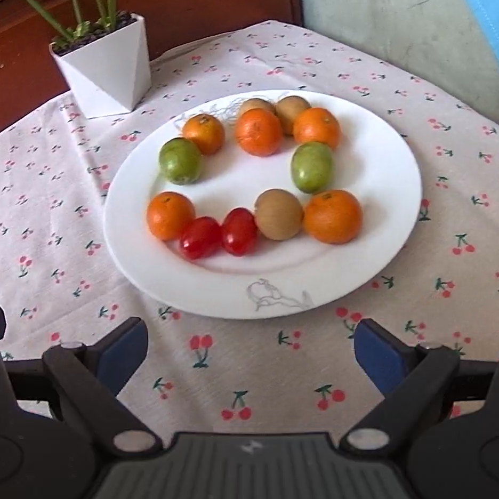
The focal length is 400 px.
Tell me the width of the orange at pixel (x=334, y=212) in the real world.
31 mm
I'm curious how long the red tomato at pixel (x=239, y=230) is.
27 mm
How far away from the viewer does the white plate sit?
197 mm
